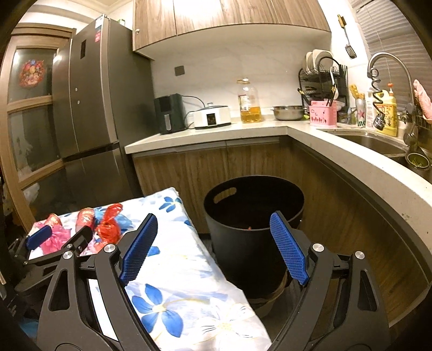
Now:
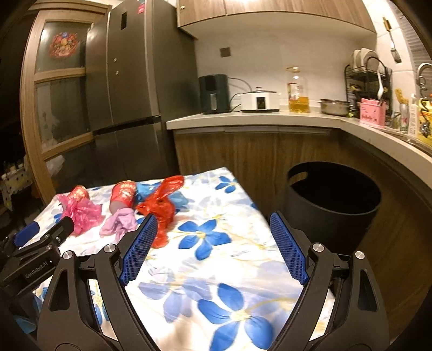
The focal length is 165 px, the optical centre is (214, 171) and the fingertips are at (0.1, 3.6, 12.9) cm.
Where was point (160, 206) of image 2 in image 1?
[107, 228]
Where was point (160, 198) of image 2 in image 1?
[106, 222]
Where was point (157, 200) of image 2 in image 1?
[104, 223]
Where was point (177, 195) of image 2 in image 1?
[122, 218]
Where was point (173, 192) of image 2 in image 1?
[117, 216]
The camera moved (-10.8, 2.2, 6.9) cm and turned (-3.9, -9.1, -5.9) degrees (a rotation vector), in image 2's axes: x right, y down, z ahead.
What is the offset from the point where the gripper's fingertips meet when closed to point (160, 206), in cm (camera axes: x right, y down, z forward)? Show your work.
Same point in image 1: (107, 228)
Lens distortion: too large to triangulate
Depth by eye ≈ 27.1 cm
Right of the camera ≈ -9.2 cm
Down from the camera ≈ 6.0 cm
Offset = (right, down, depth) - fingertips = (-9.2, 6.0, 27.1) - (0.1, 3.6, 12.9) = (-9.3, 2.4, 14.2) cm
Would closing now pinch that exact spot? no
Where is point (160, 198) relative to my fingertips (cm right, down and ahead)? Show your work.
Same point in image 1: (106, 222)
Lens distortion: too large to triangulate
Depth by eye ≈ 27.4 cm
Right of the camera ≈ -9.4 cm
Down from the camera ≈ 4.7 cm
Offset = (right, down, depth) - fingertips = (-9.4, 4.7, 27.4) - (0.1, 3.6, 12.9) = (-9.5, 1.1, 14.5) cm
Would closing now pinch that exact spot? no
